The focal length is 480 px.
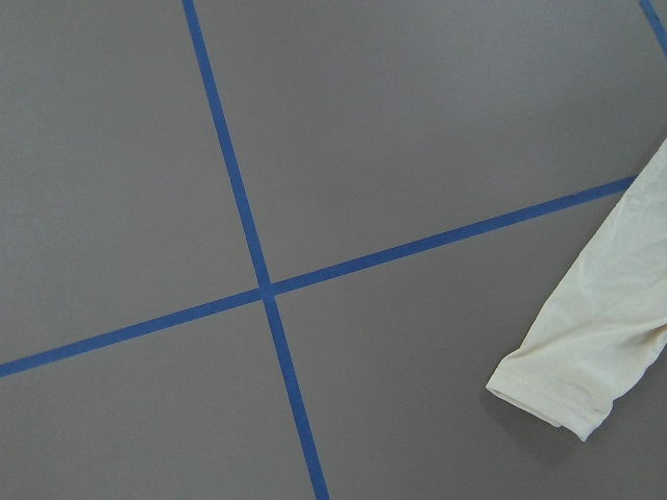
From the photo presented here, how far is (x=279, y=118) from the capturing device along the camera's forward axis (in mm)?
424

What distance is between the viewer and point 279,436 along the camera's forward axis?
0.371 metres

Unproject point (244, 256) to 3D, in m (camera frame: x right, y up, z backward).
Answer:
(-0.074, -0.003, -0.400)

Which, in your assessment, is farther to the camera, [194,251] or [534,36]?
[534,36]

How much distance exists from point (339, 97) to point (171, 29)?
6.62 inches

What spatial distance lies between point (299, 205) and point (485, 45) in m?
0.222

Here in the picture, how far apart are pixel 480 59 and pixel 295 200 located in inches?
8.21

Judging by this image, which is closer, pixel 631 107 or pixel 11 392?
pixel 11 392

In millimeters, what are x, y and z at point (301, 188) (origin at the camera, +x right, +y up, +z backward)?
(-27, 55, -411)

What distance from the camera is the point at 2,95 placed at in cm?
43.2

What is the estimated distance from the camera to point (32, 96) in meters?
0.431

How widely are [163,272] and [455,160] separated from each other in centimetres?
26.2

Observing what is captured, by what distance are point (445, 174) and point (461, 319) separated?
0.122 metres

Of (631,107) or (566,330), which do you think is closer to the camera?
(566,330)

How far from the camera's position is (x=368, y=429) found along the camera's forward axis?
37.1 centimetres

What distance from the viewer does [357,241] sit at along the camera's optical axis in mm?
401

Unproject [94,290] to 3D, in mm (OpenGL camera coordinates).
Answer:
(-196, -31, -396)

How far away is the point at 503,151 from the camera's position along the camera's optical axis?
414 millimetres

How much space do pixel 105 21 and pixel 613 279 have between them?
0.496 m

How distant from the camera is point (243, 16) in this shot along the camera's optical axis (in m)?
0.444

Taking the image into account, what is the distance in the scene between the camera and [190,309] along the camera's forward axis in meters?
0.392
